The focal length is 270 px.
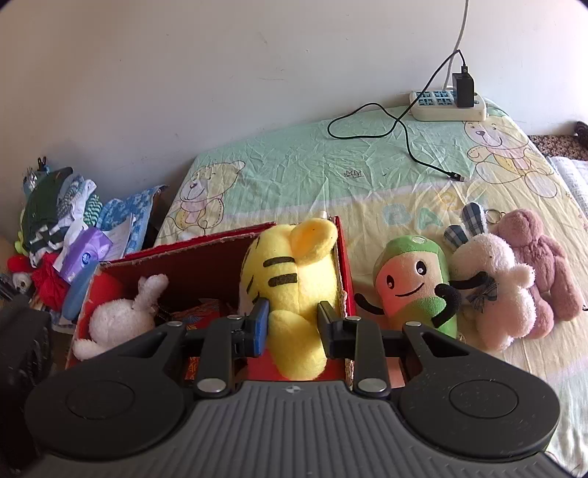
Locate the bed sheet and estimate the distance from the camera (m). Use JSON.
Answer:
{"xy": [312, 162], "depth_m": 0.505}

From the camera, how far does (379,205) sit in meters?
0.39

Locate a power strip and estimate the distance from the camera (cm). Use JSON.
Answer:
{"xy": [448, 105], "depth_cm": 45.5}

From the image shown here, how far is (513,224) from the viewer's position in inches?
9.58

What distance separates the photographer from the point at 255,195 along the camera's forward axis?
1.601 feet

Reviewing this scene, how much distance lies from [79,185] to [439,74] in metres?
1.00

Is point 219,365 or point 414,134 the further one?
point 414,134

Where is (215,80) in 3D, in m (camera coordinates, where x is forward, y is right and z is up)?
(0.527, -0.182, 0.357)

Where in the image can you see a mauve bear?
(540, 265)

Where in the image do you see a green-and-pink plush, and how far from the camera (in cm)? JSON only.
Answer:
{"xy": [415, 291], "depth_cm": 22.6}

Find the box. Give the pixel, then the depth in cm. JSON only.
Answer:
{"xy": [206, 257], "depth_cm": 25.8}

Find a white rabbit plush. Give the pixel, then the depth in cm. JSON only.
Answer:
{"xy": [118, 316], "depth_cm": 22.9}

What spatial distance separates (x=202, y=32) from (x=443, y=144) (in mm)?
543

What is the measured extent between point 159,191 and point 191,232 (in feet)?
0.92

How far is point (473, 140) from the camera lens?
0.42 m

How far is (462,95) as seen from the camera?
16.27 inches

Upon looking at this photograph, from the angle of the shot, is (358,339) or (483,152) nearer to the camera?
(358,339)

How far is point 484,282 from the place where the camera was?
0.685ft

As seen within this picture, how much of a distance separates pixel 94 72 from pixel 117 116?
15.4 centimetres

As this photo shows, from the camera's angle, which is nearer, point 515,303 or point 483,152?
point 515,303

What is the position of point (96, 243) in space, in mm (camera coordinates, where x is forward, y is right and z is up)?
(523, -478, -15)

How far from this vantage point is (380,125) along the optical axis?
0.52 metres

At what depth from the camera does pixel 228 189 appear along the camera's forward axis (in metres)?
0.53
